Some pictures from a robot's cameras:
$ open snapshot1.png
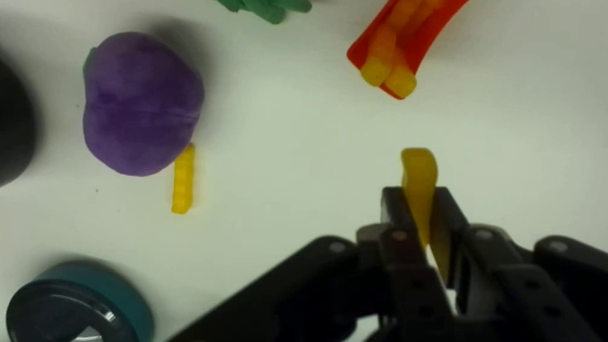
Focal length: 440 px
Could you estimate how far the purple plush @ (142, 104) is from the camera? Depth: 9.8 inches.
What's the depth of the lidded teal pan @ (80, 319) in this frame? It's about 13.9 inches away.
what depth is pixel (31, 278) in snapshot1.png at 15.2 inches from the camera.
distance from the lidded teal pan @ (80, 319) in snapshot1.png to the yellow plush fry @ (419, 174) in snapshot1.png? Around 12.2 inches, point to point.
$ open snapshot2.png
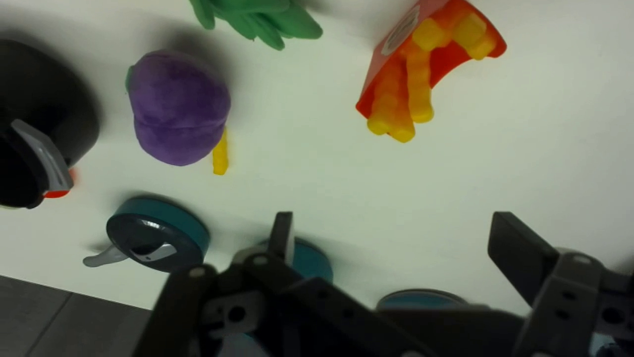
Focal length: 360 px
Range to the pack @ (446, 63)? Somewhere near 7.5 inches.
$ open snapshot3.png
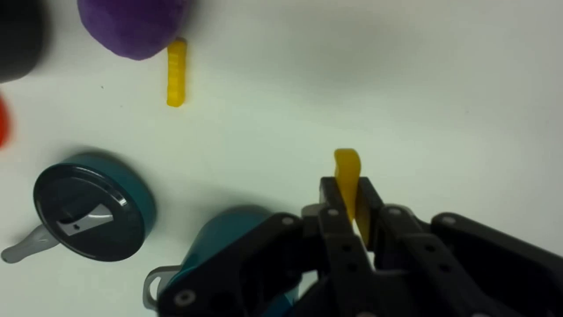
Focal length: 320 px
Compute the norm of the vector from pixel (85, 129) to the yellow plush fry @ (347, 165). Best guess: 10.1 inches.
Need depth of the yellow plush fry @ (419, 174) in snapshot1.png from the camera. Approximately 6.2 inches.
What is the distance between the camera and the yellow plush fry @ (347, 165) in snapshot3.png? Estimated at 6.2 inches.
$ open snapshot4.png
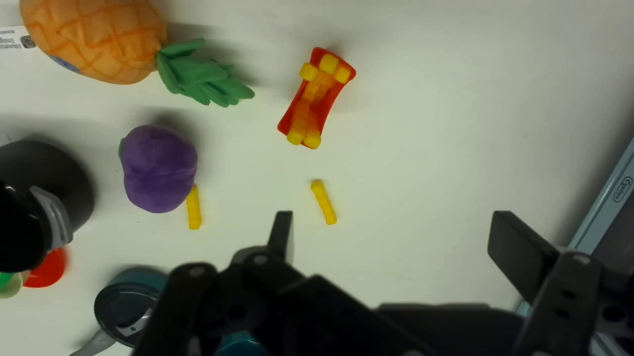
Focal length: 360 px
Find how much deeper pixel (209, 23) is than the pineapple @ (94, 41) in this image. It's 2.3 inches farther away.
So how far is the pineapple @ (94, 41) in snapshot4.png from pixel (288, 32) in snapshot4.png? Around 5.9 inches.
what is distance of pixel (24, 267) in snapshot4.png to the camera It's 13.2 inches away.
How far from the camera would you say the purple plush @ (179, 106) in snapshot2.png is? Close to 9.3 inches.
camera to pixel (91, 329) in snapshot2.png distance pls 40.0 inches, roughly.
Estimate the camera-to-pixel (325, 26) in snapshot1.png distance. Approximately 10.6 inches.
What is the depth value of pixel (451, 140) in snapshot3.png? 10.1 inches, roughly.
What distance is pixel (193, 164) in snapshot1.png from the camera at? About 12.6 inches from the camera.
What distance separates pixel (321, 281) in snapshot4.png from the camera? I'd say 3.8 inches.
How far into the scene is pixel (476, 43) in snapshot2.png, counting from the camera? 6.2 inches.
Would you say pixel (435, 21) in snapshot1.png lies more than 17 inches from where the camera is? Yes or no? No
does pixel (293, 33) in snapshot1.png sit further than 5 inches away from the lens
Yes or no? Yes
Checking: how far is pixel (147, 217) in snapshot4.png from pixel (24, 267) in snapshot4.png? Straight line: 4.6 inches.
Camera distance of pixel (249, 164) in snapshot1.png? 12.4 inches, roughly.
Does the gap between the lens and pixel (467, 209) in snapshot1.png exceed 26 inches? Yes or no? No
